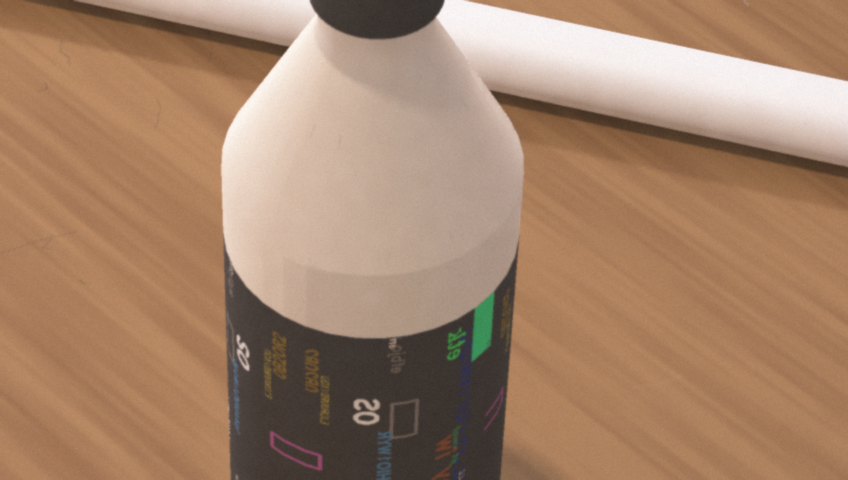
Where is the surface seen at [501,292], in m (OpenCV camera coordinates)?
(0.018, 0.012, 0.708)

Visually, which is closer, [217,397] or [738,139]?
[217,397]

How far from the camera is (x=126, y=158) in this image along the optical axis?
2.978 ft

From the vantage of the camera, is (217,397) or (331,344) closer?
(331,344)

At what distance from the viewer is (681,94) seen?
90.3 cm

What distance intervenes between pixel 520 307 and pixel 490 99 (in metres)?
0.189

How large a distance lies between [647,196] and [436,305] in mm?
225

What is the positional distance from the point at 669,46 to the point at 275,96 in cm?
25.8

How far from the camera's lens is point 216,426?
33.11 inches

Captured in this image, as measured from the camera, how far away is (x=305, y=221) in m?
0.675

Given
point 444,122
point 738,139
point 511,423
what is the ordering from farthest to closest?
point 738,139, point 511,423, point 444,122

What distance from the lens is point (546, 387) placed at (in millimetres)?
854

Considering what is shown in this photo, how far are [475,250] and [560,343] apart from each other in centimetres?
18.5

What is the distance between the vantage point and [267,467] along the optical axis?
74.4cm

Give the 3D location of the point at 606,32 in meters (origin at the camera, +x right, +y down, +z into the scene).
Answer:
(0.055, -0.062, 0.915)

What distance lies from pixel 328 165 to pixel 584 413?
20.2cm

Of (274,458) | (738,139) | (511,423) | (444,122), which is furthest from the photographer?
(738,139)

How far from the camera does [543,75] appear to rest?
91.0 cm

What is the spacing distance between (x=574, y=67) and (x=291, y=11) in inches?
3.46

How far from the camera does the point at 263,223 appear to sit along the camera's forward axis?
0.682 meters

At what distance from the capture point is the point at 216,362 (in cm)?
85.6

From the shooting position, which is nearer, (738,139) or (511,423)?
(511,423)

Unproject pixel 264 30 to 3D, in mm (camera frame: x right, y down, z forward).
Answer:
(-49, -64, 927)
